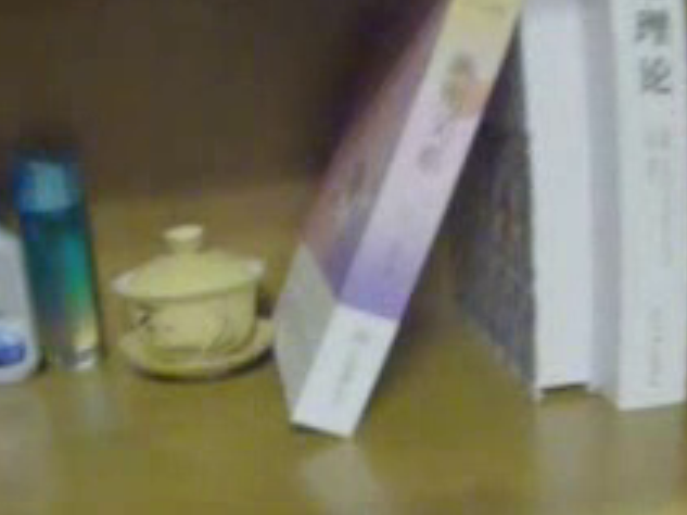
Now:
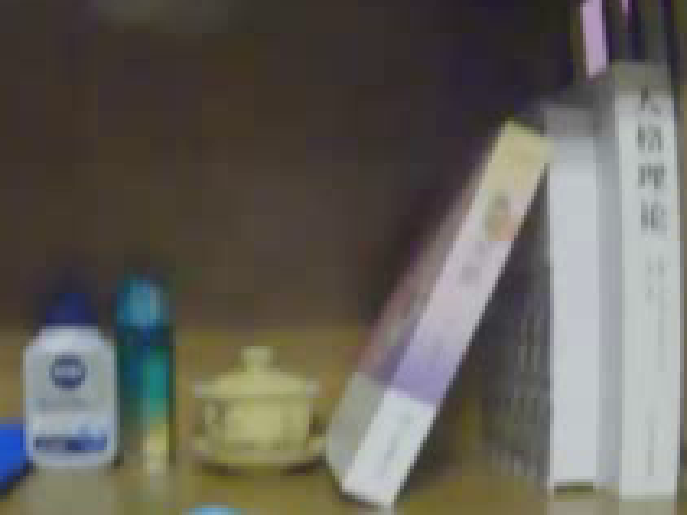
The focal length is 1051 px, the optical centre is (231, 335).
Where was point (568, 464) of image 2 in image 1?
[557, 363]
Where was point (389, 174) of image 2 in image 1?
[326, 2]
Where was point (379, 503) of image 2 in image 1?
[339, 433]
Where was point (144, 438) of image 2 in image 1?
[70, 335]
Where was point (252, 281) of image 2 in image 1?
[173, 136]
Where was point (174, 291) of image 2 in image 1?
[82, 165]
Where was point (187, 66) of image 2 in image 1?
out of view
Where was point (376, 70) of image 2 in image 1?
out of view
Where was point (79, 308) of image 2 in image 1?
out of view
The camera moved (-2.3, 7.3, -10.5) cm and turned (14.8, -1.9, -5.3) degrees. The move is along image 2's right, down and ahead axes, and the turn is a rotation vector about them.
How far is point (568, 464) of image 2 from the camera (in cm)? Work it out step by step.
In image 1: (557, 363)
Lens distortion: too large to triangulate
Depth by eye ≈ 56.6 cm
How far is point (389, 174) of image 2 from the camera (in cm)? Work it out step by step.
In image 1: (326, 2)
Lens distortion: too large to triangulate
Depth by eye ≈ 72.2 cm
